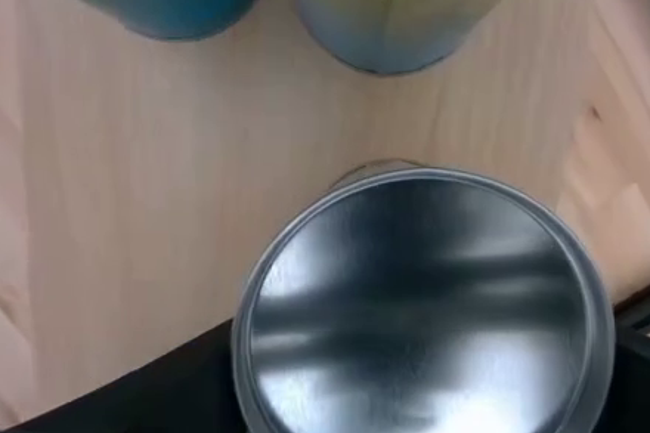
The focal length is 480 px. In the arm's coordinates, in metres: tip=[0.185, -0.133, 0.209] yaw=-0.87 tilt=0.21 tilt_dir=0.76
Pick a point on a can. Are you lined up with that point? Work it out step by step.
Can: at (418, 340)
Going straight down, the gripper lands at: (423, 328)
Offset right in the image ≈ -0.003 m
Offset up in the image ≈ 0.005 m (measured in the arm's xy plane; from this camera angle, the point appears below the landing spot)
Image right, in the arm's axes = (cos(yaw), sin(yaw)) = (cos(-0.87), sin(-0.87)) = (0.645, -0.764)
Image up, in the arm's axes = (-sin(yaw), cos(yaw)) = (0.764, 0.645)
Move = offset right × image right + offset up × image up = -0.003 × (0.645, -0.764) + 0.005 × (0.764, 0.645) = (0.002, 0.006) m
Target = tip + move = (0.185, -0.133) + (0.002, 0.006) = (0.187, -0.127) m
Length of the move = √(0.002² + 0.006²) = 0.006 m
Lined up (within 0.02 m)? 0.006 < 0.02, so yes
